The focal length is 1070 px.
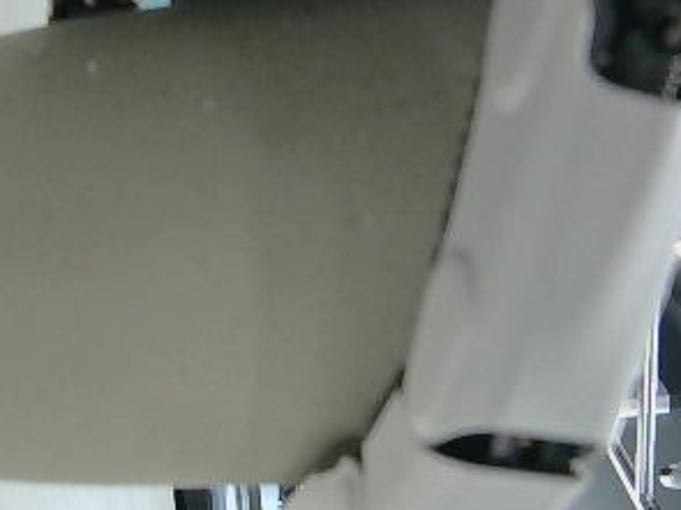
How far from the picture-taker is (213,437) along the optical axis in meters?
0.147

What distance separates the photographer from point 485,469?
131 millimetres

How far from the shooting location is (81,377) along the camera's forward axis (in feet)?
0.462

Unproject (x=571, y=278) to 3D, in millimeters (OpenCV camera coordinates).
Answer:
(25, 2, 119)

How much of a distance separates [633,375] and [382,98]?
0.046 metres

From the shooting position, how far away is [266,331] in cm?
14.0

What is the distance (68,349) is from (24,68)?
0.040 m

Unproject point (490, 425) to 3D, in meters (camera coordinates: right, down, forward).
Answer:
(0.017, 0.020, 0.128)

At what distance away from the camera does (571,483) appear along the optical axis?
0.137 meters

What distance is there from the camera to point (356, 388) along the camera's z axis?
14.3 centimetres

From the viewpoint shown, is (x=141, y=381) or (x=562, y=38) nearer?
(x=562, y=38)

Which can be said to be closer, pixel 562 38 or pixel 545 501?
pixel 562 38

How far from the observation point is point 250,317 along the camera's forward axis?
0.139m

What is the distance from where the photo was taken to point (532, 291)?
0.394ft

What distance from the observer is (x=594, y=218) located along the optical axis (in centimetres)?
11.6

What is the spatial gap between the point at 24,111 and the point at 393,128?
0.164 feet

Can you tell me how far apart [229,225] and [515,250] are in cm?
3.8

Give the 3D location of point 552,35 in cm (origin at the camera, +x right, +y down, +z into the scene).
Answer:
(2.1, -2.2, 11.1)

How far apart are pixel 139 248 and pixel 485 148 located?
1.83 inches
